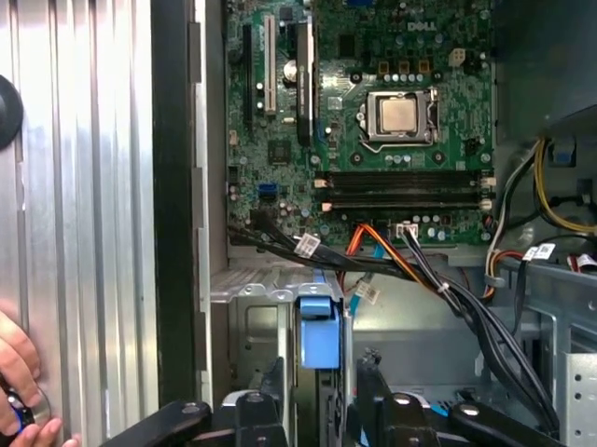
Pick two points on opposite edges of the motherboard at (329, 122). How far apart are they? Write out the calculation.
Real size ≈ 24.4 cm
Opposite edges: (228, 122), (492, 122)
Apparent size = 492 − 228 = 264 px
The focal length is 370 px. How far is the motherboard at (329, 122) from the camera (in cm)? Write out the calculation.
Depth = focal length × real size ÷ apparent size = 370 × 24.4 ÷ 264 = 34.2 cm
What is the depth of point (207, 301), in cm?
19.4
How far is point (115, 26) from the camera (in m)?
0.361
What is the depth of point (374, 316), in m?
0.359
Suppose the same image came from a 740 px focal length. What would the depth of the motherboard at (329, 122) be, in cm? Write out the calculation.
Depth = focal length × real size ÷ apparent size = 740 × 24.4 ÷ 264 = 68.4 cm
